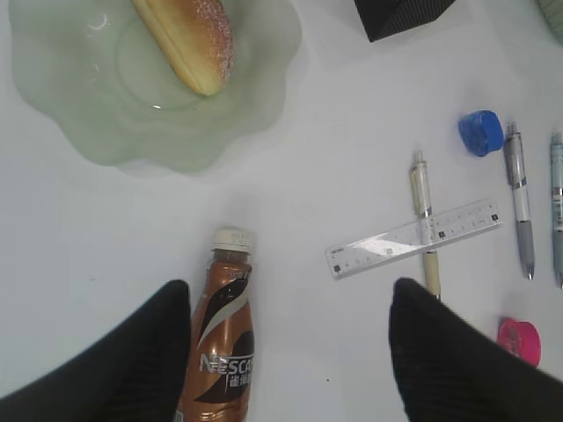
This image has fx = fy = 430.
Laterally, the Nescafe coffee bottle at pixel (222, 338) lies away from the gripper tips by 1.9in to the left.
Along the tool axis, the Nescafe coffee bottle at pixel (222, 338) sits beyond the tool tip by 6.5in.
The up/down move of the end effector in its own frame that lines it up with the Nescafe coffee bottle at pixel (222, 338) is 5.7in down.
